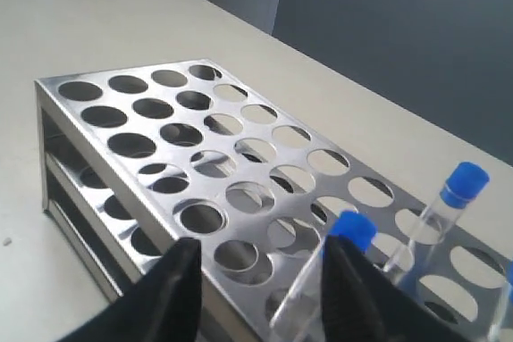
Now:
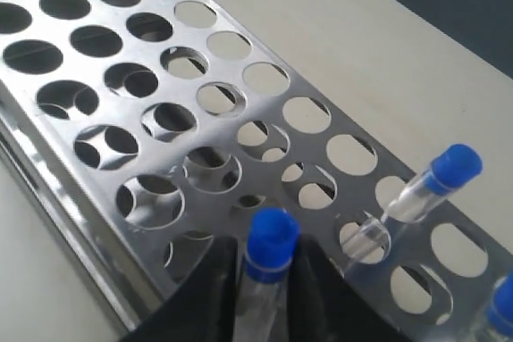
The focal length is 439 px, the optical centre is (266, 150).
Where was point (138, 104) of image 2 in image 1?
[188, 150]
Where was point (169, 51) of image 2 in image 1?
[210, 117]
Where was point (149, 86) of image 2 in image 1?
[196, 139]
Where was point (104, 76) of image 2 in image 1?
[159, 131]
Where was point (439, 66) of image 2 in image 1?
[444, 154]
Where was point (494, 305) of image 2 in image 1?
[512, 285]
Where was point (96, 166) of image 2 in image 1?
[156, 191]
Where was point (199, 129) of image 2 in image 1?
[239, 169]
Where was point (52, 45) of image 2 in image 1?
[118, 110]
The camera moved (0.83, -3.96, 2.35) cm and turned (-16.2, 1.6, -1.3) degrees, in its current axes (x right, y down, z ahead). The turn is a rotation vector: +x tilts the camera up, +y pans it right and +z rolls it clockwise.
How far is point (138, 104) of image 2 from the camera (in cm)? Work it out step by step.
Same point in image 1: (188, 150)
Lens distortion: small
With the camera's turn undone = (188, 150) rotated by (16.2, -1.6, 1.3) degrees = (173, 20)
Disparity in y = 20 − 104 = -84 px
Pixels from centre = 20 − 150 = -130 px
Depth = (focal length × move down − pixels from centre × move ahead) / disparity = (439 × (-3.96) − (-130) × 2.35) / (-84) = (-1738.44 − (-305.5)) / (-84) = -1432.94 / (-84) = 17.1 cm
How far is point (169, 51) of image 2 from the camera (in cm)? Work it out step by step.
Same point in image 1: (210, 117)
Lens distortion: small
With the camera's turn undone = (210, 117) rotated by (16.2, -1.6, 1.3) degrees = (196, -16)
Disparity in y = -16 − 51 = -67 px
Pixels from centre = -16 − 150 = -166 px
Depth = (focal length × move down − pixels from centre × move ahead) / disparity = (439 × (-3.96) − (-166) × 2.35) / (-67) = (-1738.44 − (-390.1)) / (-67) = -1348.34 / (-67) = 20.1 cm
